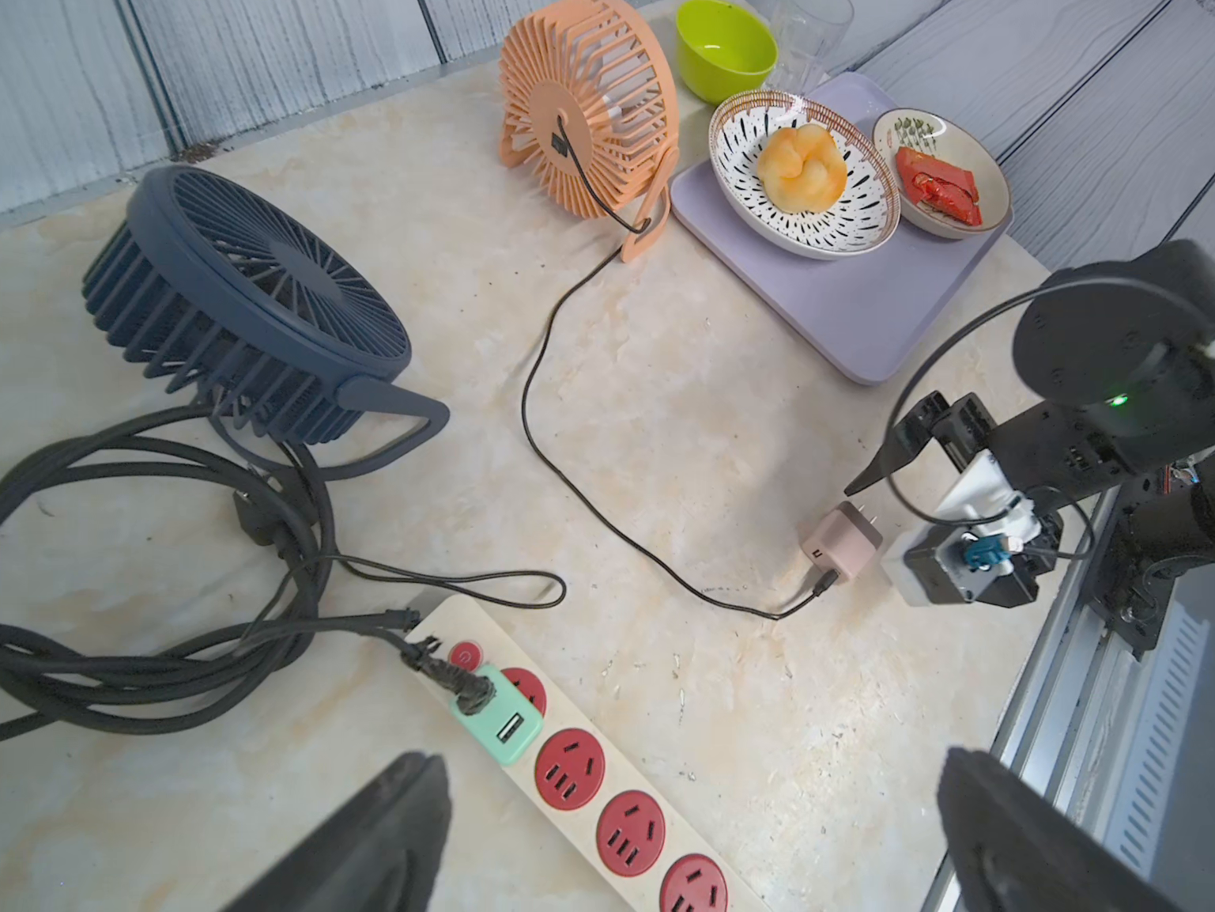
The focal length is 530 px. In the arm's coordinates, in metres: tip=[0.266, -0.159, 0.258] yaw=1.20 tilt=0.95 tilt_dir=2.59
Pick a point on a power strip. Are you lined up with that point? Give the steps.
Power strip: at (601, 800)
Spot straight below the gripper: (575, 751)
Error right in the image ~ 0.015 m
Error up in the image ~ -0.022 m
Image right, in the arm's axes = (cos(yaw), sin(yaw)) = (cos(1.20), sin(1.20)) = (0.362, 0.932)
Image up, in the arm's axes = (-sin(yaw), cos(yaw)) = (-0.932, 0.362)
Move = error right * image right + error up * image up = 0.015 * (0.362, 0.932) + (-0.022) * (-0.932, 0.362) = (0.026, 0.006) m
Target = tip + move = (0.266, -0.159) + (0.026, 0.006) = (0.292, -0.153) m
Length of the move = sqrt(0.026**2 + 0.006**2) = 0.027 m
Lined up (within 0.02 m)? 0.027 >= 0.02, so no
